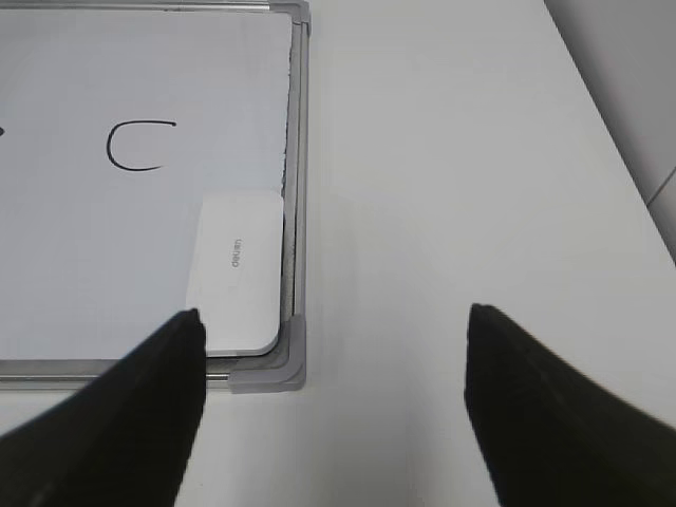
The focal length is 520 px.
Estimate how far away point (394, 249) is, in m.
0.41
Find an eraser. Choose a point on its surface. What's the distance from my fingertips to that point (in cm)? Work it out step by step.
Where the fingertips would meet: at (335, 342), depth ~ 12.1 cm
Eraser: at (238, 269), depth ~ 35.1 cm
Ahead = object depth - fingertip depth = 35.1 - 12.1 = 23.0 cm
Right of the fingertips ~ -6.8 cm
Down from the fingertips ~ -0.1 cm
Distance = sqrt(ahead**2 + right**2 + down**2) = sqrt(23.0**2 + (-6.8)**2 + (-0.1)**2) = 24.0 cm
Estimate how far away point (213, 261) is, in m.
0.36
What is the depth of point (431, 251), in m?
0.41
